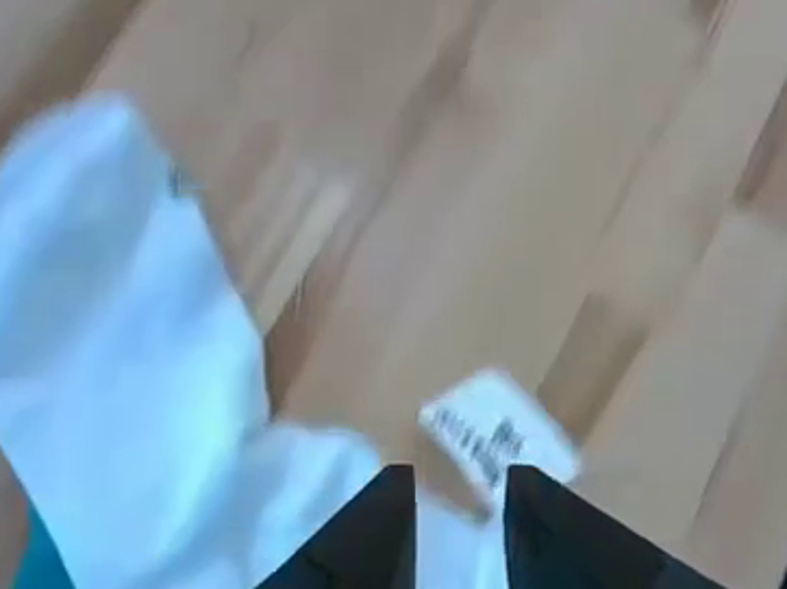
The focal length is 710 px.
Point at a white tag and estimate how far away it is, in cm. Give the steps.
Pixel: (488, 422)
Edge pixels: (461, 473), (538, 406)
Size in the image = √((538 - 461)² + (473 - 406)²) = 102 px
Real size ≈ 3.7 cm
Distance from the camera = focal length · real size / size in the image = 710 · 3.7 / 102 = 25.8 cm
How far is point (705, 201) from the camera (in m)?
0.287
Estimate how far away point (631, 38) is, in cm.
28.1
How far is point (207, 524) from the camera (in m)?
0.214
